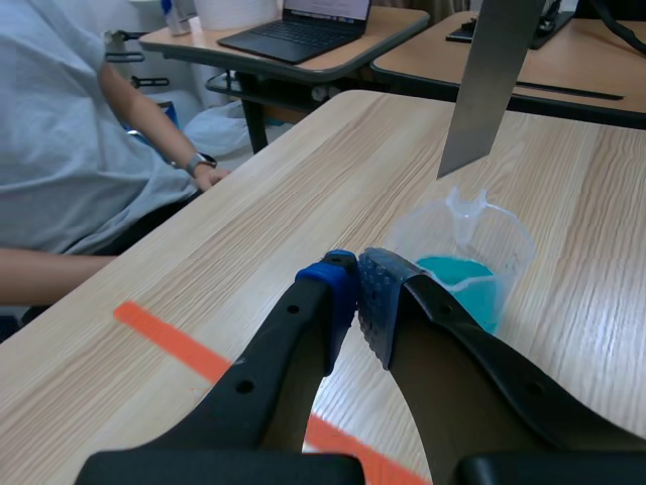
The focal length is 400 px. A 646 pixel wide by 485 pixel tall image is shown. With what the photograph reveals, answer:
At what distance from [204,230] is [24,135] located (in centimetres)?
36.9

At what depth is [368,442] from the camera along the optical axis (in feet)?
0.860

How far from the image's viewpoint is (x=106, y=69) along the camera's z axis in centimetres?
83.1

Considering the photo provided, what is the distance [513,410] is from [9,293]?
2.181ft

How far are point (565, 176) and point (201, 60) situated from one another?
90.6cm

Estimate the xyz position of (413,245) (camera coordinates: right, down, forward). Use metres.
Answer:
(0.070, -0.005, 0.319)

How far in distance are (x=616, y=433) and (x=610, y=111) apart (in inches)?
25.64

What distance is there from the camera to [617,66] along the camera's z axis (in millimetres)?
665

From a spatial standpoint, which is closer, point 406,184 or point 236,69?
point 406,184

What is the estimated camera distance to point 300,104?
41.53 inches

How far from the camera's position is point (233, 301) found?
1.197 ft

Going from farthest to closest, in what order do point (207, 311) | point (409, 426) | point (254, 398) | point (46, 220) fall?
point (46, 220), point (207, 311), point (409, 426), point (254, 398)

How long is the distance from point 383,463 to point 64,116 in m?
0.701

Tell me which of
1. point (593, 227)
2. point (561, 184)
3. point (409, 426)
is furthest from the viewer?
point (561, 184)

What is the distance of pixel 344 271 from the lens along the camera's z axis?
0.105 m

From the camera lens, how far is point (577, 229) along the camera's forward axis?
389mm

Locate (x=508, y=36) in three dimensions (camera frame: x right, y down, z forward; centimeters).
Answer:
(8.5, -10.0, 18.3)

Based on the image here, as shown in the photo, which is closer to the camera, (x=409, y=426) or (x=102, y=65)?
(x=409, y=426)

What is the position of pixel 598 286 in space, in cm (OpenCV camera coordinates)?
(23.4, 3.1, 33.7)

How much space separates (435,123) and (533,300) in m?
0.337

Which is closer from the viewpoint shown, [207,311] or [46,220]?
[207,311]

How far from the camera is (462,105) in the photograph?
200 mm

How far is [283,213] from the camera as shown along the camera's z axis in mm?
456
